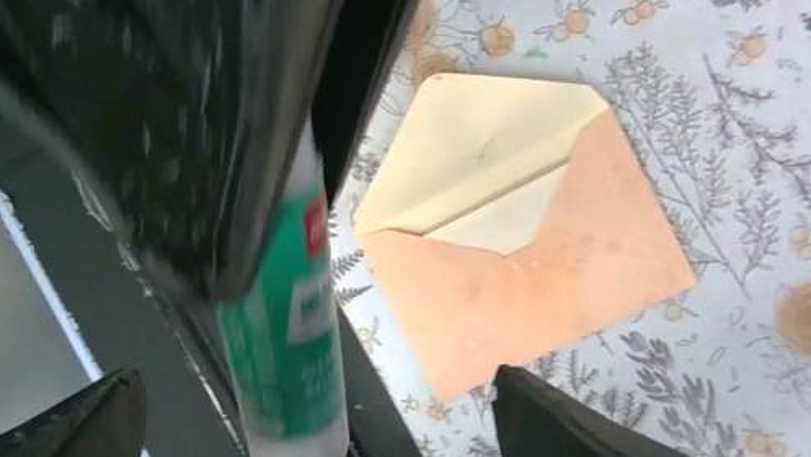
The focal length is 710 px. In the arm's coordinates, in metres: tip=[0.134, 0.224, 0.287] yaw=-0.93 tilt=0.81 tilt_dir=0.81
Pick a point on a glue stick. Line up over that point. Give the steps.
Glue stick: at (278, 325)
Going straight down, the gripper lands at: (317, 378)
Gap right in the image ≈ 0.003 m
Gap up in the image ≈ 0.017 m
Image right, in the arm's axes = (cos(yaw), sin(yaw)) = (cos(-0.93), sin(-0.93)) = (0.598, -0.802)
Image up, in the arm's axes = (-sin(yaw), cos(yaw)) = (0.802, 0.598)
Move = gap right × image right + gap up × image up = 0.003 × (0.598, -0.802) + 0.017 × (0.802, 0.598) = (0.015, 0.008) m
New position = tip + move = (0.134, 0.224) + (0.015, 0.008) = (0.149, 0.232) m
Distance to move = √(0.015² + 0.008²) = 0.017 m
Lined up already (within 0.02 m)? 0.017 < 0.02, so yes
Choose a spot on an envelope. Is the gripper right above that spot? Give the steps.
Envelope: at (514, 234)
Going straight down, the gripper lands at: (317, 378)
Gap right in the image ≈ 0.062 m
Gap up in the image ≈ 0.028 m
Image right, in the arm's axes = (cos(yaw), sin(yaw)) = (cos(-0.93), sin(-0.93)) = (0.598, -0.802)
Image up, in the arm's axes = (-sin(yaw), cos(yaw)) = (0.802, 0.598)
Move = gap right × image right + gap up × image up = 0.062 × (0.598, -0.802) + 0.028 × (0.802, 0.598) = (0.060, -0.033) m
New position = tip + move = (0.134, 0.224) + (0.060, -0.033) = (0.194, 0.191) m
Distance to move = √(0.060² + (-0.033)²) = 0.068 m
Lined up (within 0.02 m)? 0.068 ≥ 0.02, so no
